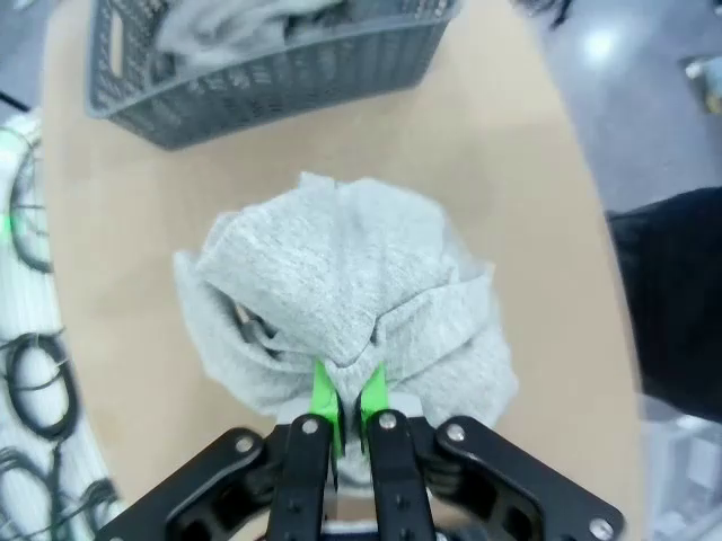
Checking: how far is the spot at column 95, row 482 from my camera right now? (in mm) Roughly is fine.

Roughly 503 mm.

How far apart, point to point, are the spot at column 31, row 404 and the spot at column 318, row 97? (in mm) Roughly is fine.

They're about 661 mm apart.

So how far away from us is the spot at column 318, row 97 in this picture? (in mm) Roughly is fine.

The camera is 349 mm from the spot at column 318, row 97.

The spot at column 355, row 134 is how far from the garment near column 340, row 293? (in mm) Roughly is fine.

Around 290 mm, point to point.

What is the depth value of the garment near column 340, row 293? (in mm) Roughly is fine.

About 126 mm.

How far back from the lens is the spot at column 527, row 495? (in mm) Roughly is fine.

Around 76 mm.

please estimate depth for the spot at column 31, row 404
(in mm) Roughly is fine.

510 mm.

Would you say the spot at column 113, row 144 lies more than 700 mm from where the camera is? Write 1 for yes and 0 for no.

0

